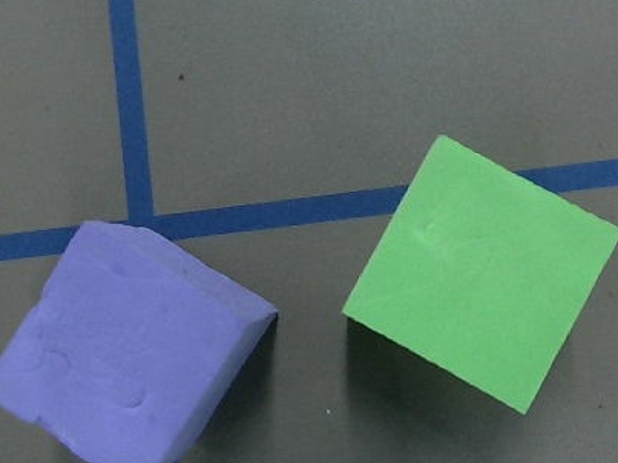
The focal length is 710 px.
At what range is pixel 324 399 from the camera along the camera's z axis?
0.263 m

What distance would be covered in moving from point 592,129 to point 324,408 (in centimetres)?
14.4

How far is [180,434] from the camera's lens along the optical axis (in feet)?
0.694

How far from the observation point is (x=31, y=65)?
280mm

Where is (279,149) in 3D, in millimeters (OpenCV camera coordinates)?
(-11, -31, 270)

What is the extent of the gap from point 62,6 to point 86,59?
23mm

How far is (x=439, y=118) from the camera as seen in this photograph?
0.264 meters

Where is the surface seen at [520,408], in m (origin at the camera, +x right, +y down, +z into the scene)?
(0.060, 0.050, 0.198)

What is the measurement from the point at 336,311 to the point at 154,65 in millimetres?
118

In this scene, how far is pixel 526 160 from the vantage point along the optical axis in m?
0.260

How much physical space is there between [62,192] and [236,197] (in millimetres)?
68

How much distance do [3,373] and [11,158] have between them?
98 mm

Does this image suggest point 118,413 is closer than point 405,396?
Yes

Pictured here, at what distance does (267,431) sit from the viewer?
0.868 feet

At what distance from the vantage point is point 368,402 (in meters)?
0.261

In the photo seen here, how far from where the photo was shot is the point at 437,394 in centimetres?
25.9

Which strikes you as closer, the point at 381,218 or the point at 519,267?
the point at 519,267

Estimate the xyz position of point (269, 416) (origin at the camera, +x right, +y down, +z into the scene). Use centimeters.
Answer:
(-1.5, 6.9, 26.5)

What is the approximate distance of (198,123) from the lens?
0.896 feet

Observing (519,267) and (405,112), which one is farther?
(405,112)

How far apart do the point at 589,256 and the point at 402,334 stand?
58 millimetres
